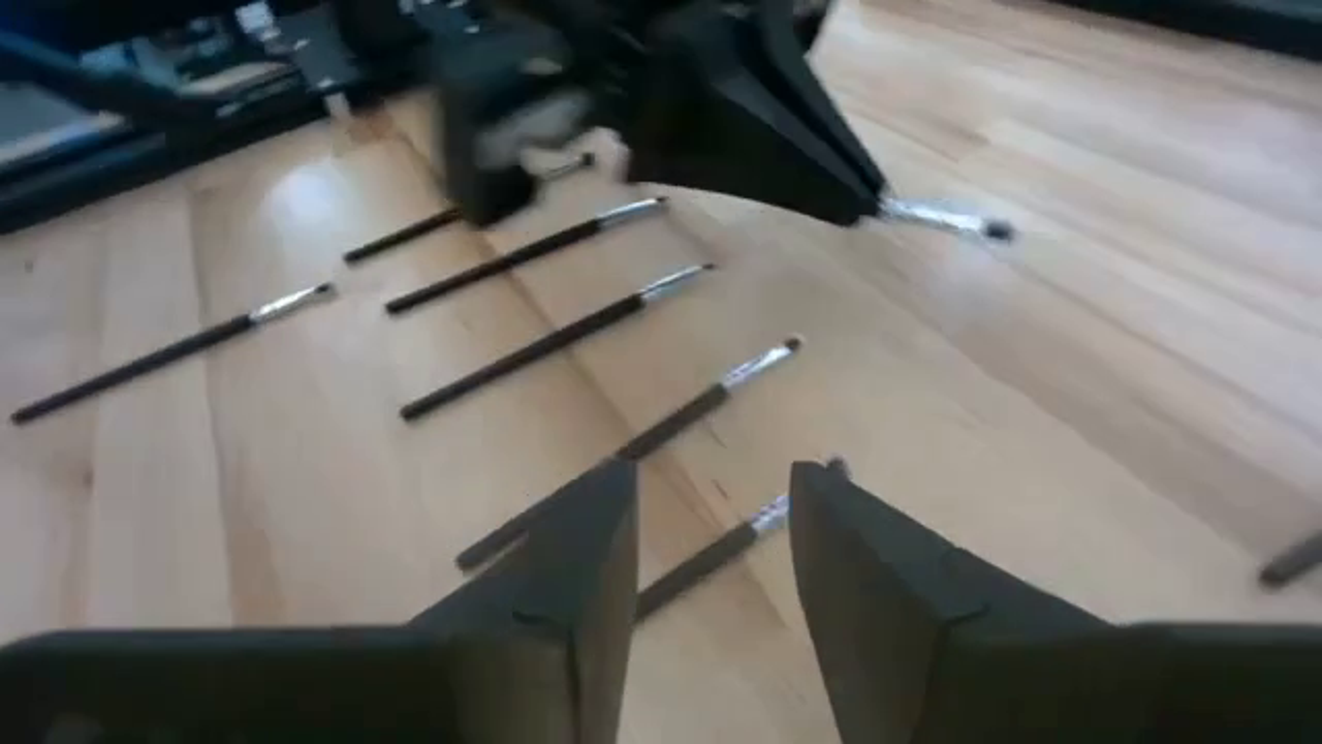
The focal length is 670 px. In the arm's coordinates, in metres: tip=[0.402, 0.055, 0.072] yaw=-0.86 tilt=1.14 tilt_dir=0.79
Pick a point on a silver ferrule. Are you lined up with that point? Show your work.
Silver ferrule: at (319, 292)
Where the gripper would land if lowered vertically: (758, 685)
Gap right in the picture ≈ -0.189 m
Gap up in the picture ≈ 0.191 m
Picture right, in the arm's axes = (cos(yaw), sin(yaw)) = (cos(-0.86), sin(-0.86)) = (0.652, -0.758)
Picture up, in the arm's axes = (-sin(yaw), cos(yaw)) = (0.758, 0.652)
Move = gap right × picture right + gap up × picture up = -0.189 × (0.652, -0.758) + 0.191 × (0.758, 0.652) = (0.022, 0.268) m
Goal = tip + move = (0.402, 0.055) + (0.022, 0.268) = (0.424, 0.323) m
Length of the move = √(0.022² + 0.268²) = 0.269 m
Lined up (within 0.02 m)? 0.269 ≥ 0.02, so no
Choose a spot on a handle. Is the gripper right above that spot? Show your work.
Handle: at (222, 331)
Where the gripper would land if lowered vertically: (758, 685)
Gap right in the picture ≈ -0.227 m
Gap up in the picture ≈ 0.167 m
Picture right, in the arm's axes = (cos(yaw), sin(yaw)) = (cos(-0.86), sin(-0.86)) = (0.652, -0.758)
Picture up, in the arm's axes = (-sin(yaw), cos(yaw)) = (0.758, 0.652)
Move = gap right × picture right + gap up × picture up = -0.227 × (0.652, -0.758) + 0.167 × (0.758, 0.652) = (-0.021, 0.281) m
Goal = tip + move = (0.402, 0.055) + (-0.021, 0.281) = (0.381, 0.336) m
Length of the move = √((-0.021)² + 0.281²) = 0.282 m
Lined up (within 0.02 m)? 0.282 ≥ 0.02, so no
